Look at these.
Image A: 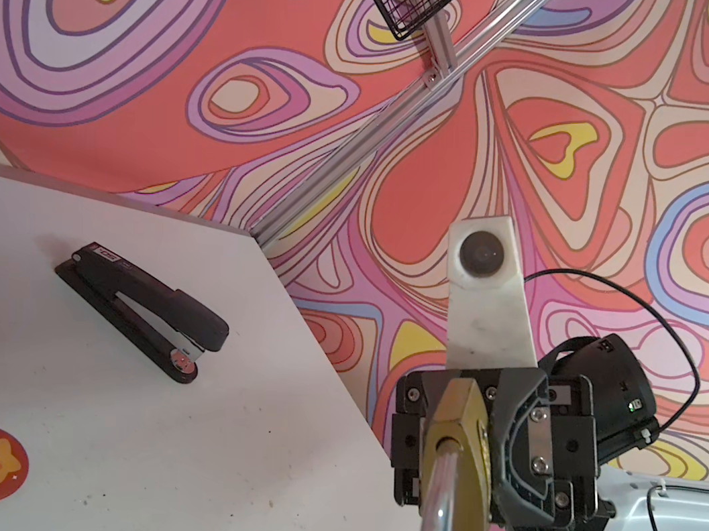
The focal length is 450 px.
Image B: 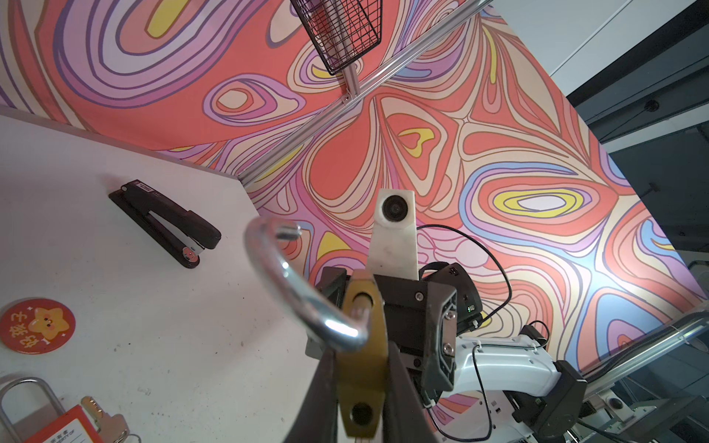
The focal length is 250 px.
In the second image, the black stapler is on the left.
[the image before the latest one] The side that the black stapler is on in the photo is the left.
